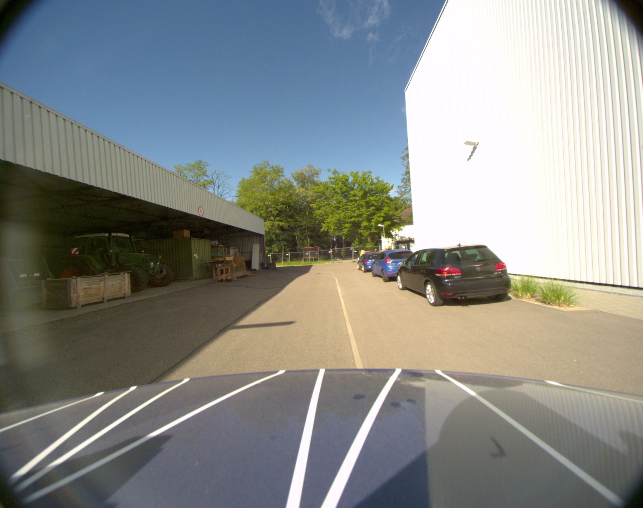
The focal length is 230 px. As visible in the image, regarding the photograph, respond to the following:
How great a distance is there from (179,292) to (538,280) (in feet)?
47.3

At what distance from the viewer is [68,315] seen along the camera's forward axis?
22.6 ft

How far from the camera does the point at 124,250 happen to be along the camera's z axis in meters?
11.6

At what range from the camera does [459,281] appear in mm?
4943

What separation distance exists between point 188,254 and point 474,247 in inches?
659

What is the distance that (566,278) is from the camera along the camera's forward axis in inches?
265

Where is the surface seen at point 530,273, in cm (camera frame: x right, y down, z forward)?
(733, 59, 797)

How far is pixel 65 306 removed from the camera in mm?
6953

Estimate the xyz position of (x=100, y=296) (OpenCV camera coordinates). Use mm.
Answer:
(-7720, 1389, 7842)

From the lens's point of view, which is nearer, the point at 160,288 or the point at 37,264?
the point at 37,264

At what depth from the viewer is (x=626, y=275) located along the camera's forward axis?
5372 millimetres

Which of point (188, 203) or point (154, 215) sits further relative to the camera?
point (154, 215)

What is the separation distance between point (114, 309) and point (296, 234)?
42.4 m

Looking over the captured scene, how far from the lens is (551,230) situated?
7124mm

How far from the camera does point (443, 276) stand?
505 cm

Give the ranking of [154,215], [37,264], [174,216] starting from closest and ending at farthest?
[37,264]
[154,215]
[174,216]

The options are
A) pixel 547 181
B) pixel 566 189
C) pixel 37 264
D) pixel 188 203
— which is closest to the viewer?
pixel 566 189

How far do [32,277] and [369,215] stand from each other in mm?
34190

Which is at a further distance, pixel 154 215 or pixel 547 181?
pixel 154 215

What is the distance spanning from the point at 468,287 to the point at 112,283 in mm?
11439

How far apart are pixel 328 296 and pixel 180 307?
5.22m

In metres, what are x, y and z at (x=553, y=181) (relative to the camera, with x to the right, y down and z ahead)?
(7.09, -2.29, 6.94)

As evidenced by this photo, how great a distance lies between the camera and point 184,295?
1004 centimetres
